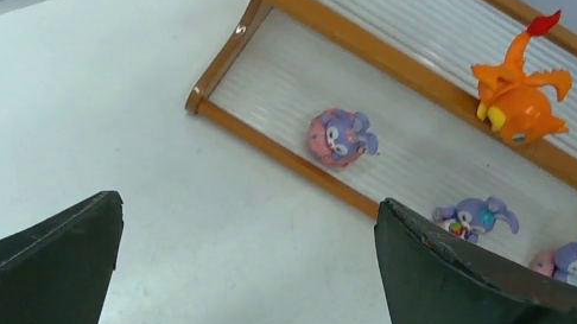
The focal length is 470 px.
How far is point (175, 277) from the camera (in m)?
0.40
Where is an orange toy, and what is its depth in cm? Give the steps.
Position in the image: (520, 95)
Opposite edges: (514, 38), (533, 142)
Apparent size = √((533 − 514)² + (142 − 38)²) = 106 px
Physical size ≈ 7.5 cm
Depth = focal length × physical size / apparent size = 470 × 7.5 / 106 = 33.3 cm
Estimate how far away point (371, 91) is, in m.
0.52
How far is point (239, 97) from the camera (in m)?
0.48
